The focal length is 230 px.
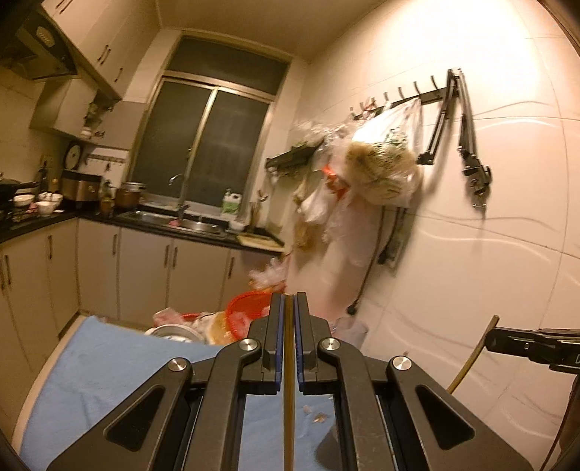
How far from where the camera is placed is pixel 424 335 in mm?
474

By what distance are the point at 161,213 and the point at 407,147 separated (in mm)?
1758

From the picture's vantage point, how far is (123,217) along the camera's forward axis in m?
1.18

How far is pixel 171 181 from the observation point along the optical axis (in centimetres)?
172.7

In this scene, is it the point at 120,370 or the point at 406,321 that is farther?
the point at 406,321

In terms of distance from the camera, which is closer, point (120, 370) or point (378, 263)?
point (120, 370)

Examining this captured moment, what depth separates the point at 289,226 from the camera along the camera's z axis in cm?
147.1

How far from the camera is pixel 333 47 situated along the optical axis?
52.92 inches

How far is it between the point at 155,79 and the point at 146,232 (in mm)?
1399

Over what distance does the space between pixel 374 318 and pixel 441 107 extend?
2.233 ft

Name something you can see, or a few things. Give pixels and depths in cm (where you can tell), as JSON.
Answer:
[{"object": "hook rail", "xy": [406, 98]}, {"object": "hanging bag", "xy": [388, 166], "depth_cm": 53.8}, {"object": "wooden chopstick", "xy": [289, 382], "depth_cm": 10.1}]

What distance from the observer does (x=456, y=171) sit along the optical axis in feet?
1.53

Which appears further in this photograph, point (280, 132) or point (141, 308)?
point (280, 132)

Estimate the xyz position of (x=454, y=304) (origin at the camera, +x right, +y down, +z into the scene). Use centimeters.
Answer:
(38.9, 16.0, 42.0)

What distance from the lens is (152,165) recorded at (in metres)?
1.64

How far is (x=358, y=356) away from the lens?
0.07 meters

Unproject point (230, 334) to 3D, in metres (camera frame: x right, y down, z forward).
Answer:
(-0.205, 0.337, 0.712)

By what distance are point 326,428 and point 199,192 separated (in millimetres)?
1901
